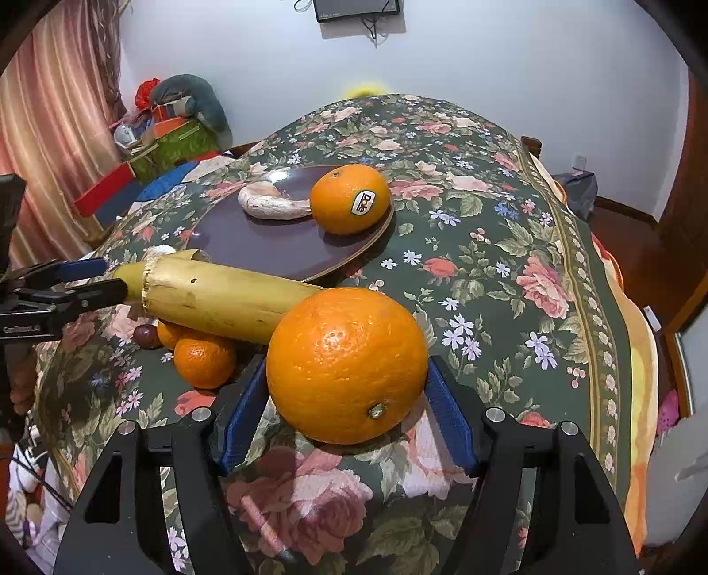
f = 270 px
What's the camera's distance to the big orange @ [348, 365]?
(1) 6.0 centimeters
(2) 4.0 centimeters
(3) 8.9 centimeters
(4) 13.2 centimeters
(3) 8.9 centimeters
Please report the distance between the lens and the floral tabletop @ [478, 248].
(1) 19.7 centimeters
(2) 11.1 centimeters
(1) 19.7 centimeters
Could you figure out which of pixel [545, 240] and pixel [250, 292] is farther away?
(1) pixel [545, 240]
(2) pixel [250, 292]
(1) pixel [545, 240]
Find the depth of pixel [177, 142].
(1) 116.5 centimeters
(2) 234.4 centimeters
(1) 116.5 centimeters
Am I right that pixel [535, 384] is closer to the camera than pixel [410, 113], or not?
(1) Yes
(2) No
(1) Yes
